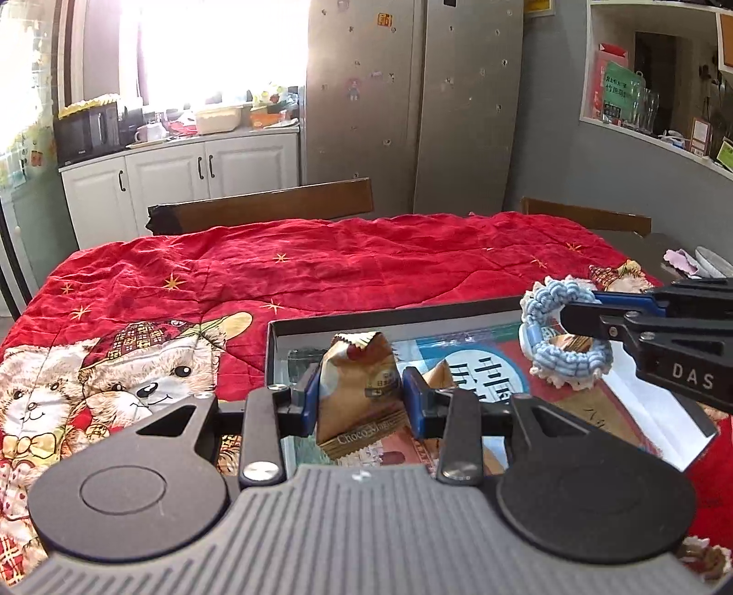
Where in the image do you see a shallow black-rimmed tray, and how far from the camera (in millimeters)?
[389, 315], 272 millimeters

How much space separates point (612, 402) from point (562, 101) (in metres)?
1.353

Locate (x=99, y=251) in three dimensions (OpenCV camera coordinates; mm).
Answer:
(-388, -59, 390)

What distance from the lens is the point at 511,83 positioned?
3.909 ft

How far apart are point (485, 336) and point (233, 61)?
208.7 centimetres

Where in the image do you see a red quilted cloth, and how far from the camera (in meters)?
[321, 260], 0.400 meters

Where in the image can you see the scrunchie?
(560, 338)

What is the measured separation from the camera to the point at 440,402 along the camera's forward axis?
0.103 meters

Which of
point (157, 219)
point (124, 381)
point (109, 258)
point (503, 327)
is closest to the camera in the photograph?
point (124, 381)

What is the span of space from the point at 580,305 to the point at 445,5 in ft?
4.610

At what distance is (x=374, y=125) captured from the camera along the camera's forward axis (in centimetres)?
120.5

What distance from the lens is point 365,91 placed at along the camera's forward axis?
112.6 centimetres

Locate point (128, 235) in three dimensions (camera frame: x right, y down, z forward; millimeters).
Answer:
(-1268, -304, 1516)

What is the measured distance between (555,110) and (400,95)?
66.1 cm

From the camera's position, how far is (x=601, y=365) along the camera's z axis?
0.144 metres

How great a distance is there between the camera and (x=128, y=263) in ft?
1.263

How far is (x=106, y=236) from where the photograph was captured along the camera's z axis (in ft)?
4.882

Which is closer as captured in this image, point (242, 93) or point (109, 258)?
point (109, 258)

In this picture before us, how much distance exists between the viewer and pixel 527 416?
0.080 metres

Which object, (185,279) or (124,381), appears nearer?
(124,381)

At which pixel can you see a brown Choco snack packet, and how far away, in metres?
(354, 390), 0.133 metres
